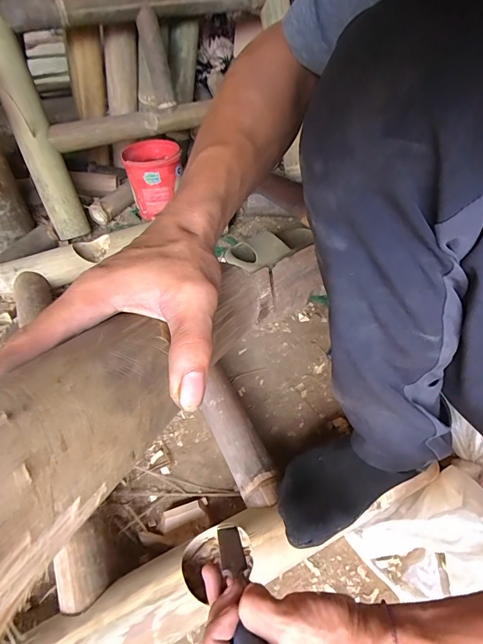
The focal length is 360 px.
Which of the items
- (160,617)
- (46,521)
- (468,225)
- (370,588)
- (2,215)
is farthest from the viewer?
(2,215)

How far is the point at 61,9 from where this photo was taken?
70.7 cm

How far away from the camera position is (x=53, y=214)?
2.685 ft

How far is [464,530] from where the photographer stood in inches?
14.49

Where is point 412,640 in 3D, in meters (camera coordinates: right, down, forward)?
(0.106, 0.197, 0.222)

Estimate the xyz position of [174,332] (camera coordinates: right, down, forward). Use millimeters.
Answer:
(-35, 5, 189)

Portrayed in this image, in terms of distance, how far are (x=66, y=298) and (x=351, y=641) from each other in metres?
0.274

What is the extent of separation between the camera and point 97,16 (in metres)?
0.760

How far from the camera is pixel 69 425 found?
13.6cm

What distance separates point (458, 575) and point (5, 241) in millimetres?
966

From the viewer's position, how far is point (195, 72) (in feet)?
3.404

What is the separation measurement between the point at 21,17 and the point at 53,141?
206mm

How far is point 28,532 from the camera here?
0.380 feet

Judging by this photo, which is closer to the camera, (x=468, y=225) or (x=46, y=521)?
(x=46, y=521)

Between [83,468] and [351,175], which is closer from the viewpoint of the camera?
[83,468]

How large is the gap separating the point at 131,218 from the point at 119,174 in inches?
8.00

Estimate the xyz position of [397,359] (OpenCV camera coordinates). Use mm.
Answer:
(120, 29, 275)

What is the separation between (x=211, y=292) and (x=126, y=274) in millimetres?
46

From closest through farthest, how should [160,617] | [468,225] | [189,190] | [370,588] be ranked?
[468,225], [189,190], [160,617], [370,588]

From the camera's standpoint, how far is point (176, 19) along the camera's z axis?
0.866 meters

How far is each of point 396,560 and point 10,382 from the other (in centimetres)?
48.7

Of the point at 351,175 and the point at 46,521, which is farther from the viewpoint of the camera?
the point at 351,175

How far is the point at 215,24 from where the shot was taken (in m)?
1.056
